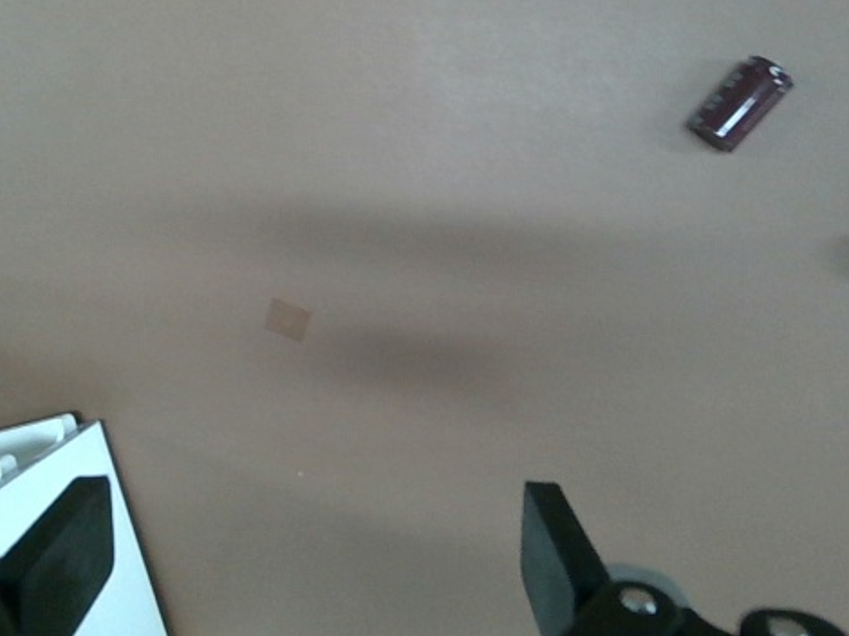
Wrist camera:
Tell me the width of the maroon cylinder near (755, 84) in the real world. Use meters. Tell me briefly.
The real width of the maroon cylinder near (755, 84) is roughly 0.030 meters.
